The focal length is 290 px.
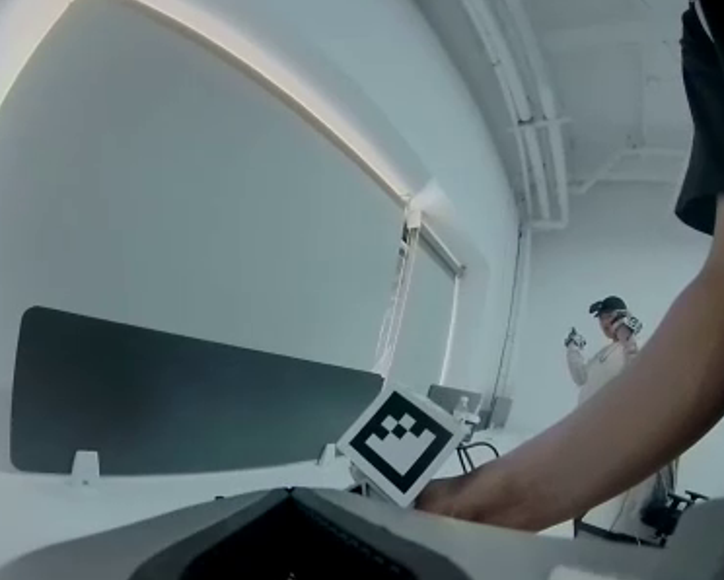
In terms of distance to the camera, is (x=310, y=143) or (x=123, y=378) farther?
(x=310, y=143)

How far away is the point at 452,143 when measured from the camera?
1.43 m

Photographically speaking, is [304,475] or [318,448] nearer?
[304,475]

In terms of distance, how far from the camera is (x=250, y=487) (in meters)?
0.42

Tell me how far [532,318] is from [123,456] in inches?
129.73

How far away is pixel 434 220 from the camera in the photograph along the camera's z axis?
150.8cm

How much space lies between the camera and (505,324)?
265.5cm

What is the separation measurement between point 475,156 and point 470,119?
0.24 meters

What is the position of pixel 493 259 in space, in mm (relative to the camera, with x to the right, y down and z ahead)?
(896, -222, 2030)

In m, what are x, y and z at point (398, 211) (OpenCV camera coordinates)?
(0.154, -0.331, 1.269)

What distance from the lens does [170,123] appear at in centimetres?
53.3

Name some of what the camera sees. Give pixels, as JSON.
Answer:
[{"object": "person", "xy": [612, 345]}]

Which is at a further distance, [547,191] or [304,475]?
[547,191]

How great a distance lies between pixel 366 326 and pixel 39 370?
3.201 ft

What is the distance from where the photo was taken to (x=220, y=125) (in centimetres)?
63.2

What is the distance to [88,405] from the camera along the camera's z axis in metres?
0.27

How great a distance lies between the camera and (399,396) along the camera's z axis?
197 millimetres

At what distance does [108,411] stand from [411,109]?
1290mm
